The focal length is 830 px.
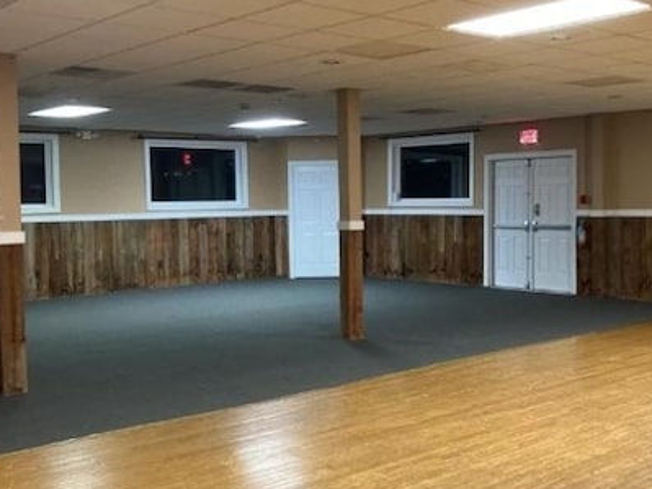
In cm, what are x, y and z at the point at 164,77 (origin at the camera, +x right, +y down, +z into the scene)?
(-143, -148, 749)

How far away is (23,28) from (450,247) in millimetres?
8584

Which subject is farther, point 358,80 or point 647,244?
point 647,244

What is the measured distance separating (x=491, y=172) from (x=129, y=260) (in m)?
5.59

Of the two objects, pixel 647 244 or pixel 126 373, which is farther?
pixel 647 244

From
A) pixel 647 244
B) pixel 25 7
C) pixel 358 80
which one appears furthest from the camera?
pixel 647 244

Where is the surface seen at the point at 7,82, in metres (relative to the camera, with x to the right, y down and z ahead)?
(-2.31, -1.18, 6.21)

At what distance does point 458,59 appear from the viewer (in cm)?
660

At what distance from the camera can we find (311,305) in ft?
34.3

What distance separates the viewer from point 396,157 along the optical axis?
13.7 metres

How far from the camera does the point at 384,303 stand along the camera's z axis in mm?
10596

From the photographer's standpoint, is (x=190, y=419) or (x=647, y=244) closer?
(x=190, y=419)

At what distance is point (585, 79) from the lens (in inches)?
300

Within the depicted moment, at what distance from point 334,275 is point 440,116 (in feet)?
13.0

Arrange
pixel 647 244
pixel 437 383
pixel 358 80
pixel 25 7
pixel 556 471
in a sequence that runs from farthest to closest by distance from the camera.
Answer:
pixel 647 244
pixel 358 80
pixel 437 383
pixel 25 7
pixel 556 471

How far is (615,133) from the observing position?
34.9ft

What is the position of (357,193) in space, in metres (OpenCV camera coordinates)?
(0.30, -0.49, 8.07)

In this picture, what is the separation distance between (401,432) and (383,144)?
9495mm

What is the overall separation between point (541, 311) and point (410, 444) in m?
5.38

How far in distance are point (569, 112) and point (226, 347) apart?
18.4 feet

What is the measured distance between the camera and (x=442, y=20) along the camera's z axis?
5.17m

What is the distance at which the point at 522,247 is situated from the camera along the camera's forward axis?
39.0ft

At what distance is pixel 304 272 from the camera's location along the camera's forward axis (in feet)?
46.5
